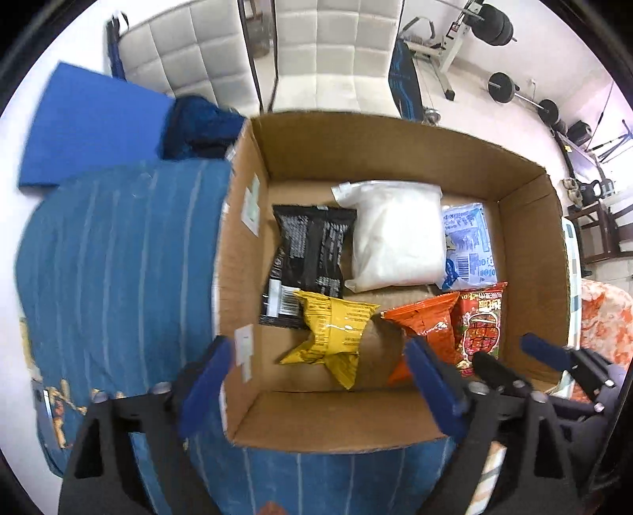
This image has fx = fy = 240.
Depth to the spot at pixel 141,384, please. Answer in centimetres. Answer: 22.6 cm.
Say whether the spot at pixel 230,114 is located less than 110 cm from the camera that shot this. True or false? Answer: True.
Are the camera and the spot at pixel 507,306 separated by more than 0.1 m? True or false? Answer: True.
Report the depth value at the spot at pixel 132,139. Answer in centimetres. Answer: 41.4 cm.
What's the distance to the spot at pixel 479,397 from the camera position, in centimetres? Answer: 6.4 cm.
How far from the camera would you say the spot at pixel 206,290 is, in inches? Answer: 9.8 in.
